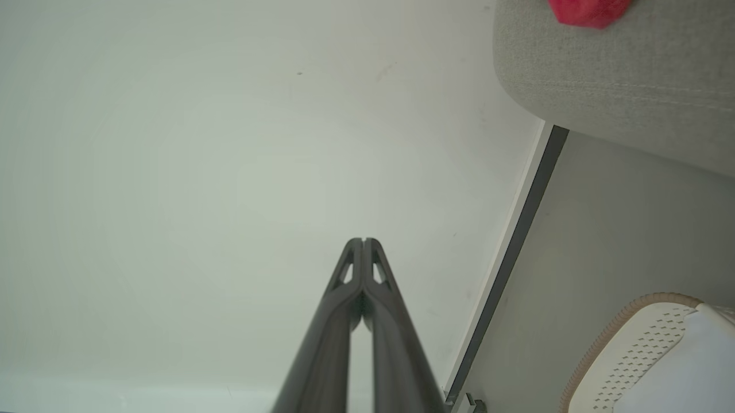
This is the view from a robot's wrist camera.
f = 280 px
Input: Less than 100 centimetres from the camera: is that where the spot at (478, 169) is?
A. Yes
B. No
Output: A
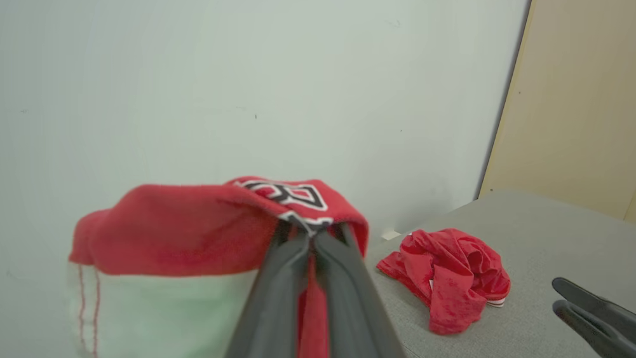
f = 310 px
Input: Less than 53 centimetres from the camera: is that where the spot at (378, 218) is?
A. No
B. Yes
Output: A
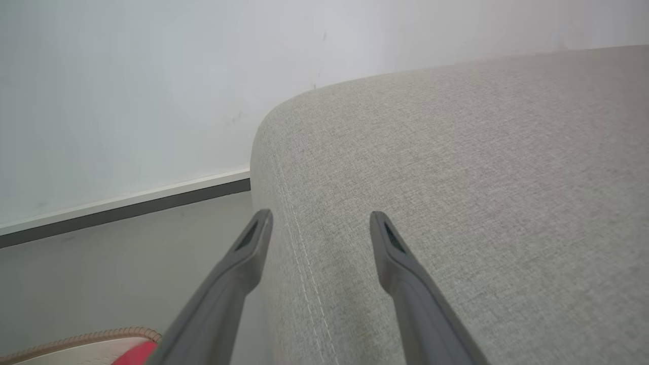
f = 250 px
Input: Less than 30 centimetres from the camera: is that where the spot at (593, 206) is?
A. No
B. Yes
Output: B
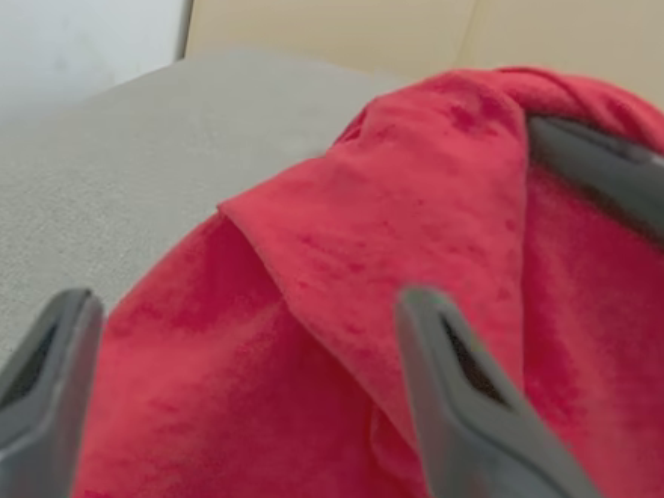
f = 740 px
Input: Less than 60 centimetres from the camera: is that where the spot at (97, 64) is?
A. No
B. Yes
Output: A
